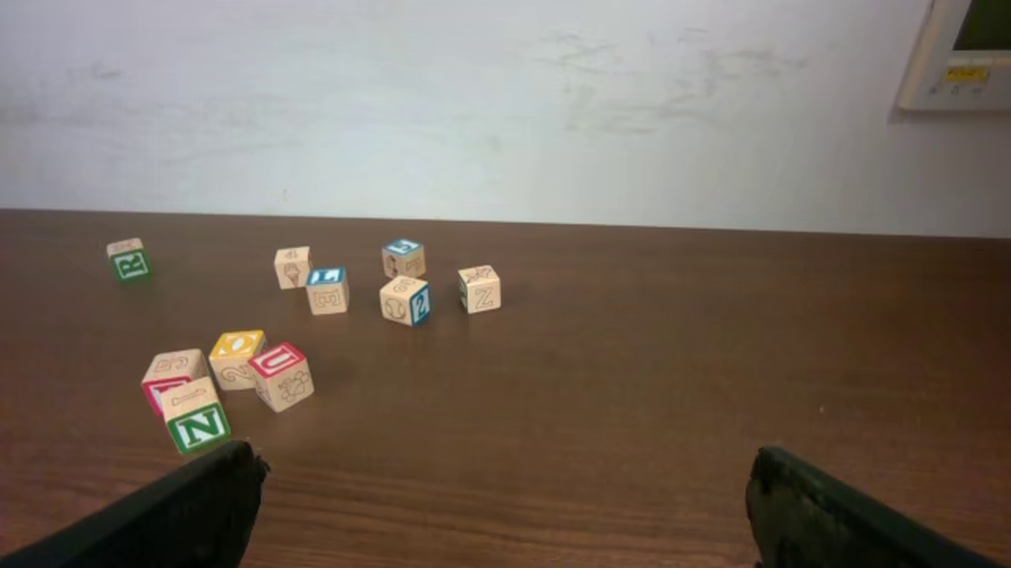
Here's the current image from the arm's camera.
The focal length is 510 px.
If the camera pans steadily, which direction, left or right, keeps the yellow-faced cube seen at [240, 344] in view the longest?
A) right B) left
B
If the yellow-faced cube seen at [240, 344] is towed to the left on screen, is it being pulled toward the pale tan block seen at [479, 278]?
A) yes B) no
B
